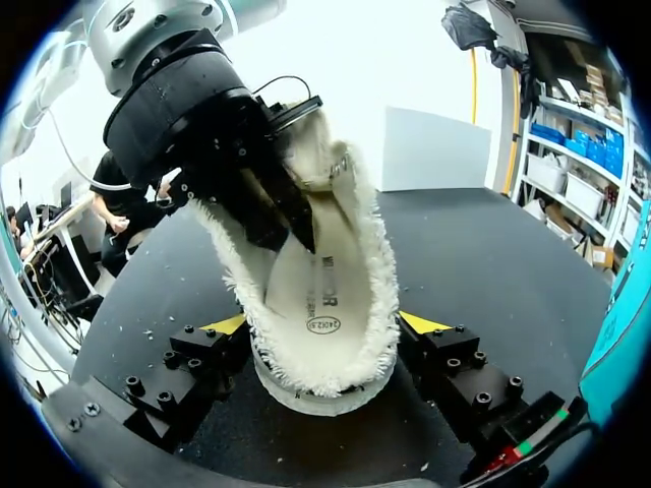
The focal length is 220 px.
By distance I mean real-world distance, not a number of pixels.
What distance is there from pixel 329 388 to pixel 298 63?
1.66m

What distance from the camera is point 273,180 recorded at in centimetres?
13.9

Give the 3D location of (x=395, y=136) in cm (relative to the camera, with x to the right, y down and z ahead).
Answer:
(10.7, -16.3, 29.4)

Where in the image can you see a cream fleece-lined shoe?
[336, 356]

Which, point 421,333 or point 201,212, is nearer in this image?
point 421,333

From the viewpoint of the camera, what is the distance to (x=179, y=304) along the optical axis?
0.14 metres

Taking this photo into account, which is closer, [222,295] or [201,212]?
[201,212]

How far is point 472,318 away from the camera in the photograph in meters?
0.12

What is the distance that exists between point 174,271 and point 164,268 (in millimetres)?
19

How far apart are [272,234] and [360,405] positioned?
0.415 ft

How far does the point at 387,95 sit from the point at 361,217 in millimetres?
1694

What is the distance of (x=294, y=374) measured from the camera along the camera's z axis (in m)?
0.07

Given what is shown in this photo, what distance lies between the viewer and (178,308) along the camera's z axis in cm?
13.6

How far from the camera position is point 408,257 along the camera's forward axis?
0.19m

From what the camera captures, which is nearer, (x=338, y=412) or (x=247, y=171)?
(x=338, y=412)

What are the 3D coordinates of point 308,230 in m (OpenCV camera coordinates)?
(-0.013, -0.008, 0.160)

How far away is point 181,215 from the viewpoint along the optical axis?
0.30m

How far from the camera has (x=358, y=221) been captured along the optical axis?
0.10m
